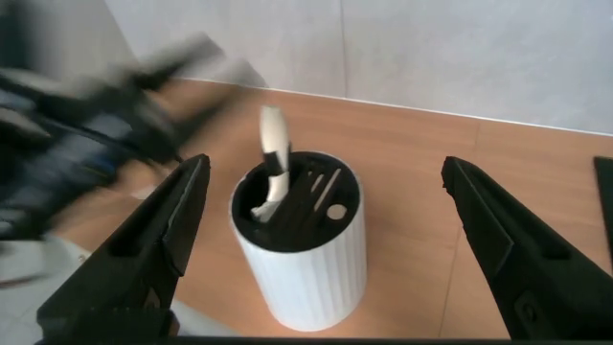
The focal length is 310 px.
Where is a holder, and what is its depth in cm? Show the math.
Location: (305, 264)
Endpoints: (250, 266), (363, 215)
Size in pixels = sqrt((363 - 250)^2 + (266 - 215)^2) = 124 px
True size ≈ 12.9 cm
Depth = focal length * true size / size in pixels = 310 * 12.9 / 124 = 32.2 cm
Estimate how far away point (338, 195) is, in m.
0.334
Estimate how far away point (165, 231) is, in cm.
8.2
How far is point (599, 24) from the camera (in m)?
0.482
